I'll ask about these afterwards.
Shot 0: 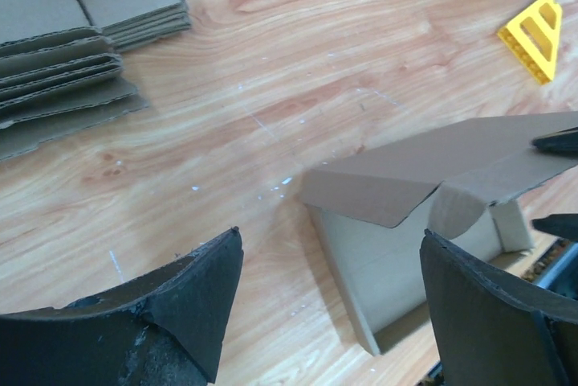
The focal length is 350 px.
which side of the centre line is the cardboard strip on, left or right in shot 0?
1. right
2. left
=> 2
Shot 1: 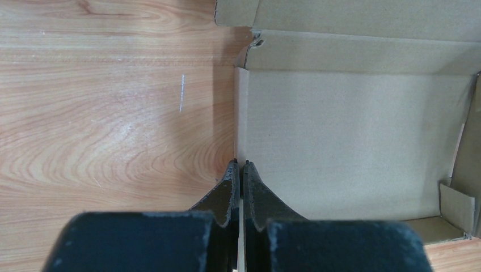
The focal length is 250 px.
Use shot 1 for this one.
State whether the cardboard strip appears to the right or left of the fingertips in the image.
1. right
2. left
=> 1
